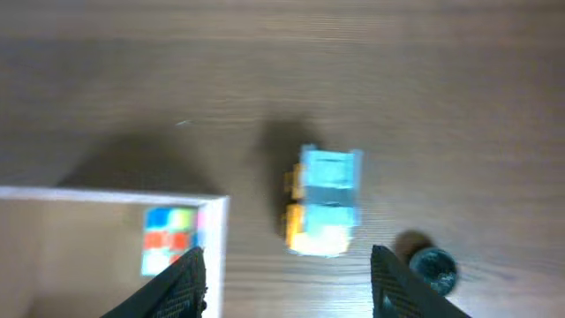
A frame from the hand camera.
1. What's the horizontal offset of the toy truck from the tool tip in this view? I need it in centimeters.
Right by 3 centimeters
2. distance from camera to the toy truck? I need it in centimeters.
Roughly 24 centimeters
